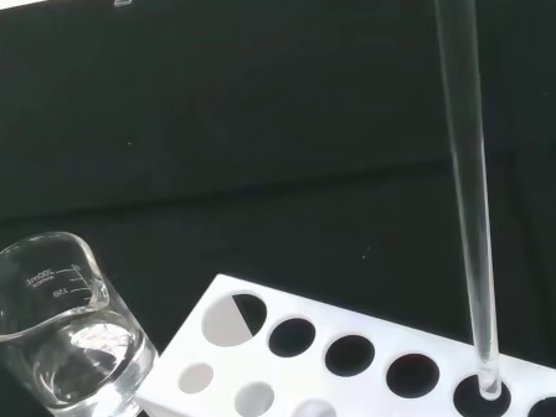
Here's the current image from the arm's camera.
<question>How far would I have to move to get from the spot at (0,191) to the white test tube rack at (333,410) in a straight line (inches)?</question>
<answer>~15.9 inches</answer>
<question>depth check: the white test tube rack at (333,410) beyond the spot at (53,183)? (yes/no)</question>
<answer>no</answer>
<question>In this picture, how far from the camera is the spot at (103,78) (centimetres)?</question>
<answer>~69.8 centimetres</answer>
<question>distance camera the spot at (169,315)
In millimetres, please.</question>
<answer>~479 millimetres</answer>
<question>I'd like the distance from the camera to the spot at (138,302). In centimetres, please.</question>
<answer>~49.4 centimetres</answer>
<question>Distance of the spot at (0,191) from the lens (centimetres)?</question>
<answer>~61.6 centimetres</answer>
